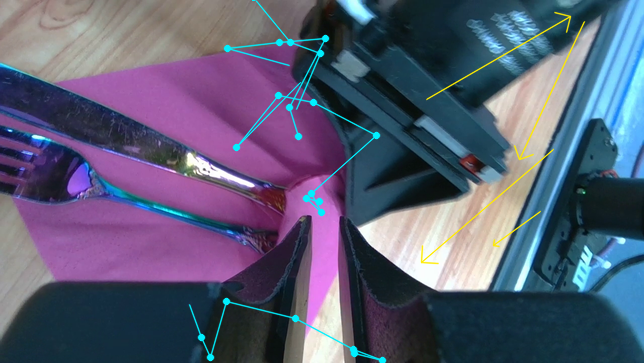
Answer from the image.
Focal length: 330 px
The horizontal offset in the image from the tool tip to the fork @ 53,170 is 4.7 inches left.
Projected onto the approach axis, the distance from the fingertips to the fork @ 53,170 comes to 0.5 inches.
